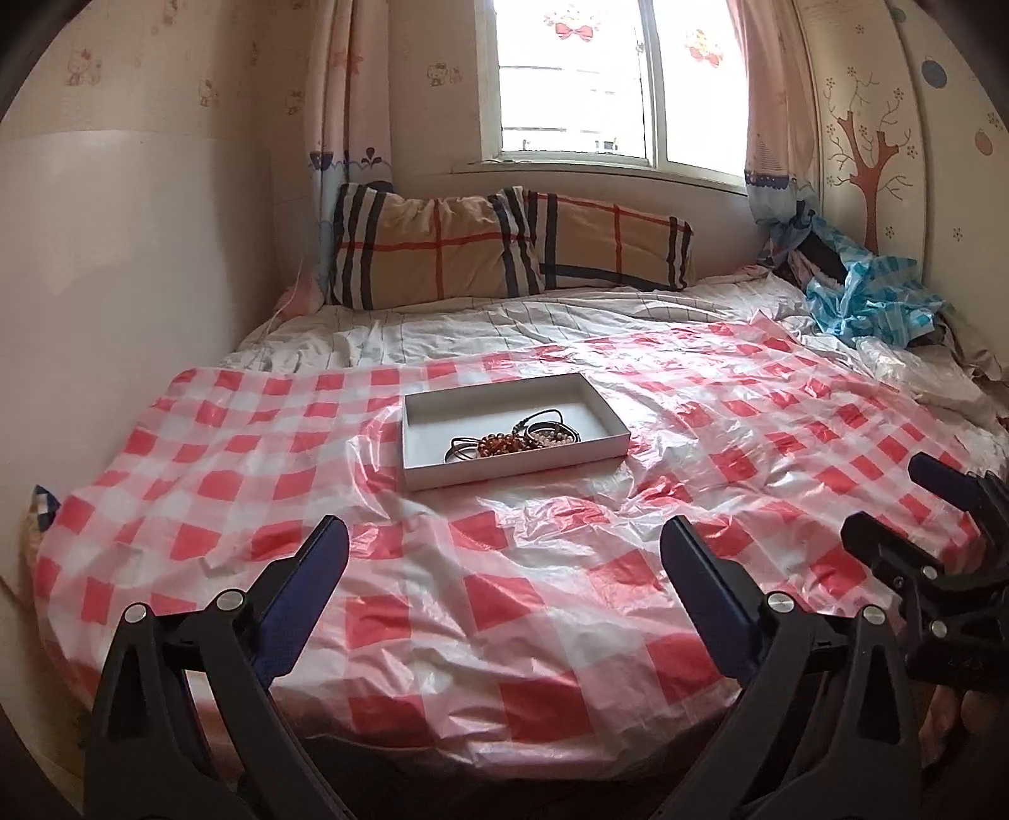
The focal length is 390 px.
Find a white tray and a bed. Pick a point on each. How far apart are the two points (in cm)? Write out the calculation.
White tray: pixel (441, 475), depth ≈ 45.4 cm
Bed: pixel (420, 557), depth ≈ 34.6 cm
Offset in the image plane ≈ 6.3 cm
Depth offset = 45.4 - 34.6 = 10.8 cm
Straight-line distance = √(offset in the image plane² + depth offset²) = √(6.3² + 10.8²) = 12.5 cm
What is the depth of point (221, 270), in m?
0.834
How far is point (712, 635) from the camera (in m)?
0.070
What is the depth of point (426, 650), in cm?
25.0
